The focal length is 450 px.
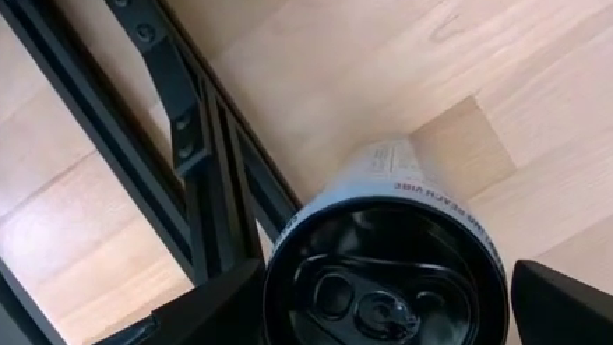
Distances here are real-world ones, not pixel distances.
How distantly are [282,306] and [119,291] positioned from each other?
23.0 cm

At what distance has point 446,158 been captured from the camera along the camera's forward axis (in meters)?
0.25

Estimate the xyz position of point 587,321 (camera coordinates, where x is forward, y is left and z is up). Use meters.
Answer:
(0.071, -0.047, -0.025)

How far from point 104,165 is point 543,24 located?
0.26 m

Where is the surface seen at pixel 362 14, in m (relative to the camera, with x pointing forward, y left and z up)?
(0.245, -0.030, 0.084)

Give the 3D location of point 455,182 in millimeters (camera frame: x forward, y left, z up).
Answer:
(253, -85, -6)

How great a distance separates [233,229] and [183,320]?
10.7 cm

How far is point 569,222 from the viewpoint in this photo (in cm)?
24.7

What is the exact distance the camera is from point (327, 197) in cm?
11.0

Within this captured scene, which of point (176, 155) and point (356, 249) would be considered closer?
point (356, 249)

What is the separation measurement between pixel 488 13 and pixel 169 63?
165mm

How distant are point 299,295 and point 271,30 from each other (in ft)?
0.60

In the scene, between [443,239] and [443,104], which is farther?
[443,104]

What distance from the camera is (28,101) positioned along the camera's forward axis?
0.28m

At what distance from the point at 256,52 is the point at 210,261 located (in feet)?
0.42

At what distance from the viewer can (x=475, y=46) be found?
239 millimetres

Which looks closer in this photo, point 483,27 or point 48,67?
point 483,27

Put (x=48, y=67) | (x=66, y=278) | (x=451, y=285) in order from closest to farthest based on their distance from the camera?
(x=451, y=285) < (x=48, y=67) < (x=66, y=278)

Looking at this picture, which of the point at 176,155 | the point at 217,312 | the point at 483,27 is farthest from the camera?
the point at 483,27

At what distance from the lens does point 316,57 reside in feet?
0.83

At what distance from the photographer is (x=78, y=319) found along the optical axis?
1.010 feet

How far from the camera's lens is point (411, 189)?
0.10 metres

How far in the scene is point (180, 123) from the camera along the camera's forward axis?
0.22 m
